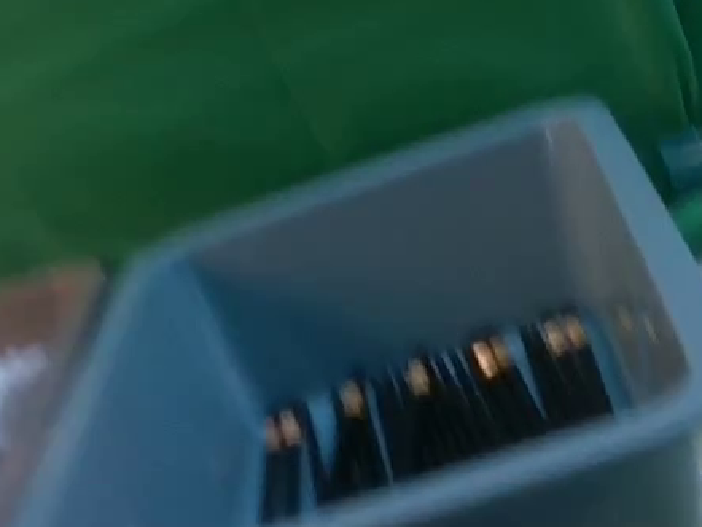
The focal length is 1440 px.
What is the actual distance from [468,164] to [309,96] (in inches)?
3.52

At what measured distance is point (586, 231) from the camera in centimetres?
53.2

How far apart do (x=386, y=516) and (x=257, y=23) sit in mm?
287

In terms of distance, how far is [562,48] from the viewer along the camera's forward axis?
1.892 feet

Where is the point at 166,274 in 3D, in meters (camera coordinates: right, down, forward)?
(-0.069, 0.004, 0.537)

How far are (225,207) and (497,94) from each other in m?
0.12

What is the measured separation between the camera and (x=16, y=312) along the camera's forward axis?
55.4 cm

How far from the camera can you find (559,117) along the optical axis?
531 mm

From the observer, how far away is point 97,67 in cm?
59.4

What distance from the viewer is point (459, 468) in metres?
0.48

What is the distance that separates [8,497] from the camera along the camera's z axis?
16.74 inches

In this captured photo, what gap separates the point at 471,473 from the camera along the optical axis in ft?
1.15

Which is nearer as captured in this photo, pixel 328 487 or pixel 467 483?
pixel 467 483

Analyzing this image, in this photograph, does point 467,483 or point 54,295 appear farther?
point 54,295

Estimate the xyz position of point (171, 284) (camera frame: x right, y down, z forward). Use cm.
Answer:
(-6.7, 0.8, 53.8)

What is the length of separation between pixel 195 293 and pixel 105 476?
13.0cm

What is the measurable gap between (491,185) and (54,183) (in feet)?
0.63

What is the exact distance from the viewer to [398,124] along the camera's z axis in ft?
1.96

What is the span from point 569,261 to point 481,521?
20.8cm

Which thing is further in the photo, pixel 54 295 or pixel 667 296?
pixel 54 295

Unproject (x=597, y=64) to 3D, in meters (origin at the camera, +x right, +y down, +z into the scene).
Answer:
(0.100, -0.080, 0.579)
